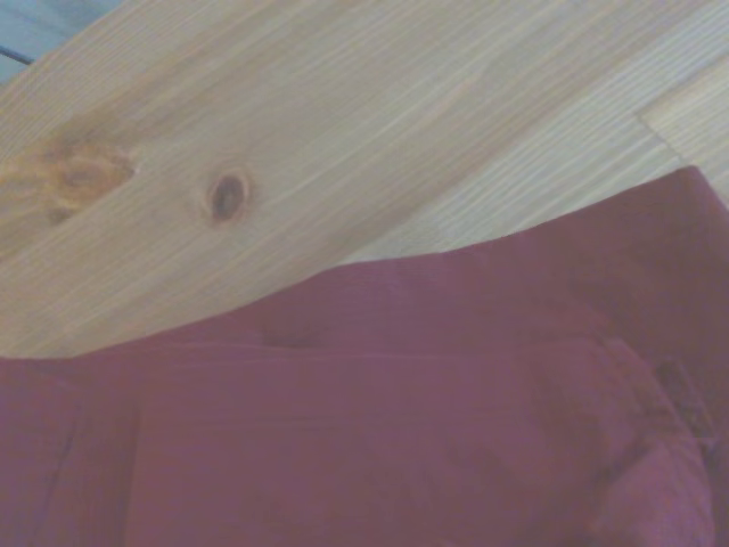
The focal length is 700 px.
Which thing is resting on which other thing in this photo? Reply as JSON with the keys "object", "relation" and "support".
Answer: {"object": "reddish cloth item", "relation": "on", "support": "wooden surface"}
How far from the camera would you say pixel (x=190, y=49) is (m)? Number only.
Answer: 0.278
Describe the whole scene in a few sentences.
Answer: A dark red or maroon cloth item with visible folds and seams fills the lower part of the view, lying on pale wood with visible grain and knots. A small patch of something bluish-grey shows in the top left corner. The picture is a little blurry and washed out.
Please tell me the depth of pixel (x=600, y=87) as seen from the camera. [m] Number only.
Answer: 0.224
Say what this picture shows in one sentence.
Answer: A dull red piece of fabric, possibly a garment, lies on a light wooden surface.
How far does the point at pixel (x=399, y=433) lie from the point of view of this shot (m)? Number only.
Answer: 0.185
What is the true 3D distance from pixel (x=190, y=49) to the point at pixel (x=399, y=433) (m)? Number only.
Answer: 0.178
